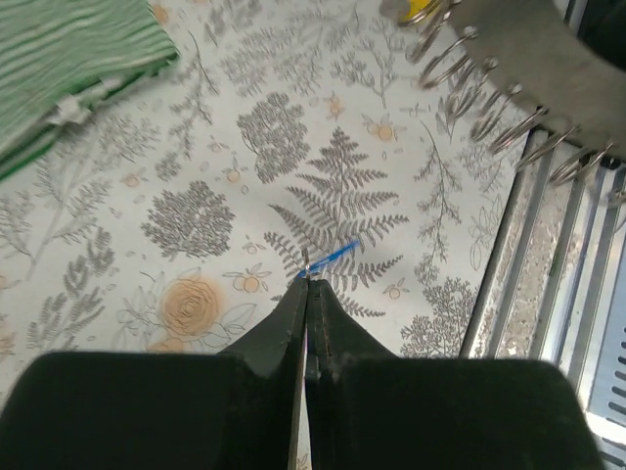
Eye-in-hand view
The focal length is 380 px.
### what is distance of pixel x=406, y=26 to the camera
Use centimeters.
32.5

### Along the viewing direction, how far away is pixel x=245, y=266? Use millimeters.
264

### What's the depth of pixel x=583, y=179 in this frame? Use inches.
11.9

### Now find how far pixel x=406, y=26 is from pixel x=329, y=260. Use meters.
0.218

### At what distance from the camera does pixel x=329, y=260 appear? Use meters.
0.270

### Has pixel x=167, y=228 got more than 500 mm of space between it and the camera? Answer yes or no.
no

